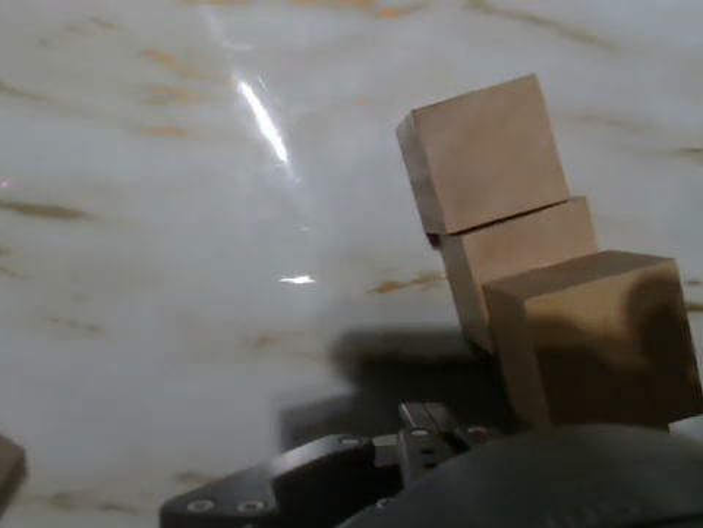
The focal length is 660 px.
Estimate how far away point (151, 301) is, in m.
0.36
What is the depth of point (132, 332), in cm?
36.2
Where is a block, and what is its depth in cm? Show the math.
Location: (595, 349)
Edges: (501, 367), (689, 328)
Size in the image = √((689 - 501)² + (367 - 328)²) = 192 px
True size ≈ 7.6 cm
Depth = focal length × true size / size in the image = 660 × 7.6 / 192 = 26.1 cm
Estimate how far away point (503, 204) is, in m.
0.30
